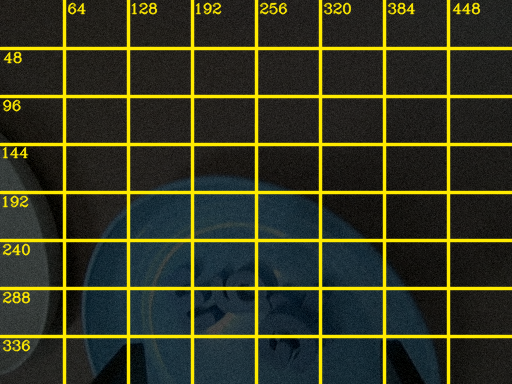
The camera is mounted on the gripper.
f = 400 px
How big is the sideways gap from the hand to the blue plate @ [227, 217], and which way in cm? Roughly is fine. 2 cm to the left
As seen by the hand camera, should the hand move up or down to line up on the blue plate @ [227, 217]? up
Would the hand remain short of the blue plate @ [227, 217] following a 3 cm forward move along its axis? yes
